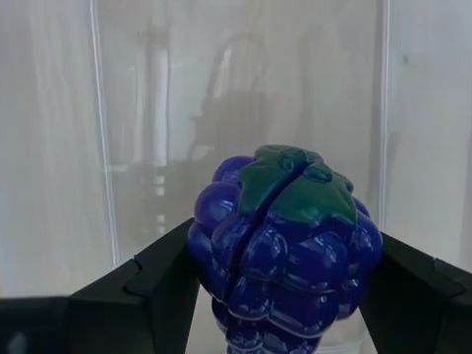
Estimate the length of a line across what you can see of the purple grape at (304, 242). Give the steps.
Actual size ≈ 4.4 cm
Edges: (200, 282), (369, 218)
Apparent size = sqrt((369 - 200)^2 + (282 - 218)^2) = 181 px
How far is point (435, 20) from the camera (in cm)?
13.0
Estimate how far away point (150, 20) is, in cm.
12.4
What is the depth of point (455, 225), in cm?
14.2
